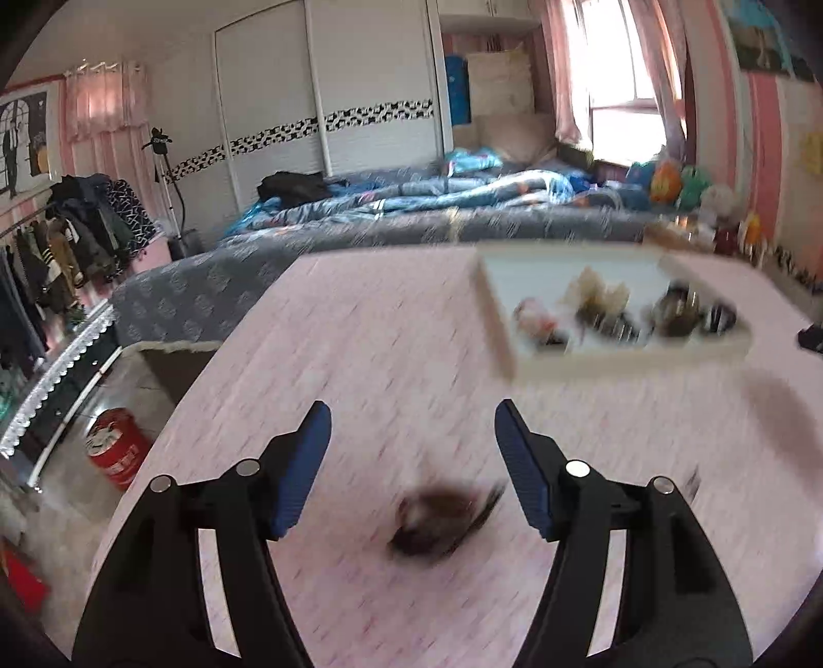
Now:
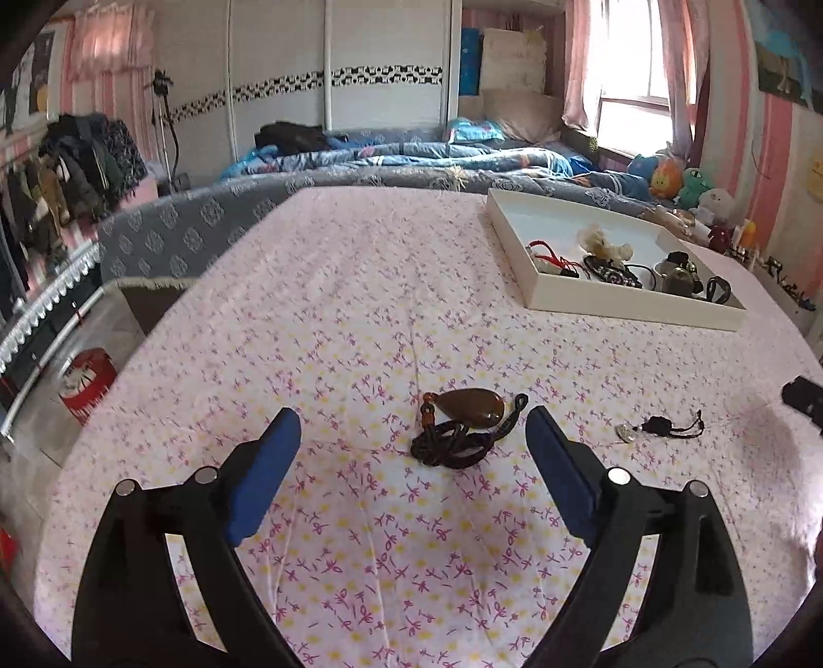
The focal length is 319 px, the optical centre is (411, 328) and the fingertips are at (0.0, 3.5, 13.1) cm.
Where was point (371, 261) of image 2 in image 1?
[359, 348]
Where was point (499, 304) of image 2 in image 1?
[483, 384]
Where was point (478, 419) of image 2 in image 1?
[456, 510]
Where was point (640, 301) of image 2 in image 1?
[634, 359]
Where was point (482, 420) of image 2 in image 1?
[460, 511]
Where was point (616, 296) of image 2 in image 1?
[608, 359]
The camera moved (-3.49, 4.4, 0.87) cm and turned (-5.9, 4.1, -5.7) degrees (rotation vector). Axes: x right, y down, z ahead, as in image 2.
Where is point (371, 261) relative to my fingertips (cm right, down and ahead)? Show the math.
Match in image 1: (359, 348)
Lens distortion: small
Corrected for the turn = (359, 348) rotated by (5.9, -4.1, 5.7) degrees = (335, 309)
Shift in y = 309 - 261 = 48 px
Pixels from centre = 309 - 328 = -19 px
Depth = (focal length × move down - pixels from centre × move ahead) / shift = (319 × 4.4 - (-19) × 0.87) / 48 = (1403.6 - (-16.53)) / 48 = 1420.13 / 48 = 29.6 cm
Right of the camera = (x - centre x) × depth / focal length = (371 - 411) × 29.6 / 319 = -3.7 cm
Down from the camera = (y - centre y) × depth / focal length = (261 - 328) × 29.6 / 319 = -6.2 cm
From the fingertips = (right, down, depth) - fingertips = (-3.7, -6.2, 29.6) - (0.0, 3.5, 13.1) = (-3.7, -9.7, 16.5) cm
Would closing now pinch that exact spot? no
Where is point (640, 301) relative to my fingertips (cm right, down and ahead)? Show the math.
Match in image 1: (634, 359)
Lens distortion: too large to triangulate
Estimated depth ≈ 23.6 cm
Right of the camera ≈ 21.0 cm
Down from the camera ≈ -2.4 cm
From the fingertips = (right, down, depth) - fingertips = (21.0, -2.4, 23.6) - (0.0, 3.5, 13.1) = (21.0, -5.9, 10.5) cm
Would closing now pinch that exact spot? no
